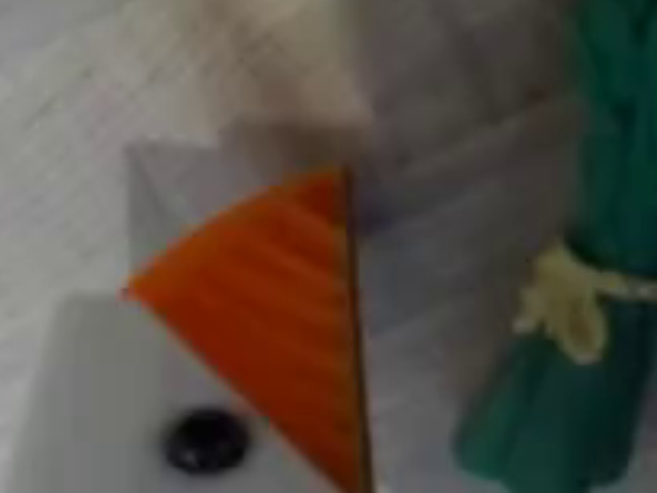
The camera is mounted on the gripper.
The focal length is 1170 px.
[request] How far does the spot at <187, 302> lie from the point of view of this shot? Write numbers in words.
[reply] one hundred forty-three millimetres
[request] Is the gap between the camera and the spot at <68, 241> smaller than 400 millimetres? Answer yes or no.
[reply] yes
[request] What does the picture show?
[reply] A blurry close-up of an orange, ribbed, roughly triangular piece with a dark edge, near a round black object and a green item with a pale tie around it.
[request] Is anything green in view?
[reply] Yes, a green item on the right.
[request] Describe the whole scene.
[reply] An orange triangular piece with a dark straight edge stands out in the middle, with a dark round object on a pale grey surface below and to its left. On the right is a green item gathered by a pale yellow tie. The background is blurry, with whitish and greyish surfaces, and the lighting is dim.
[request] Looking from the camera, how much further away is the point at <626, 257> than the spot at <129, 484>? Write numbers in words.
[reply] sixty-seven millimetres
